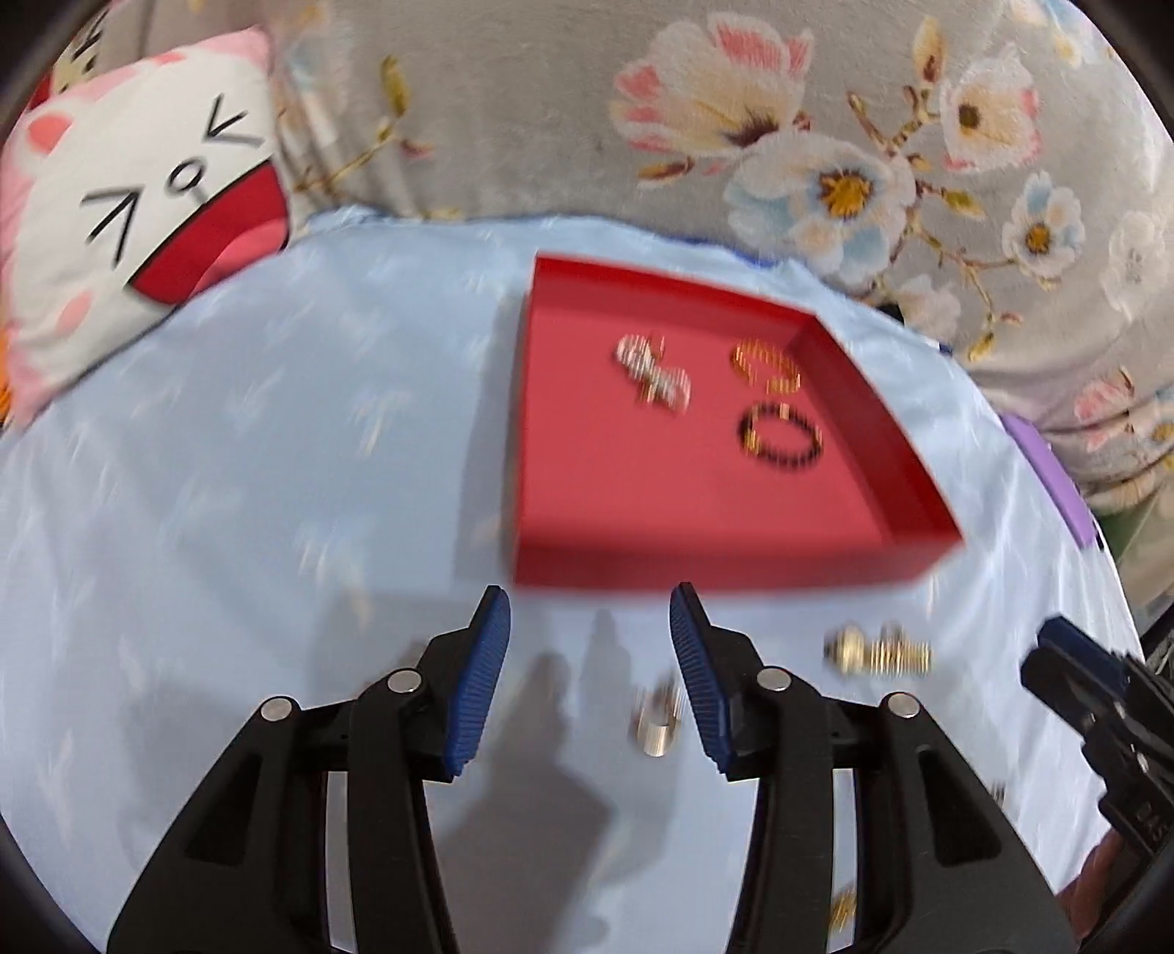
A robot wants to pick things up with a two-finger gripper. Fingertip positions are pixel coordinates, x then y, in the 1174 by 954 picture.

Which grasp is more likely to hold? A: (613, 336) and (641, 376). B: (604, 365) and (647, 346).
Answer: B

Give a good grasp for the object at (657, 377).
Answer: [[618, 382], [668, 368]]

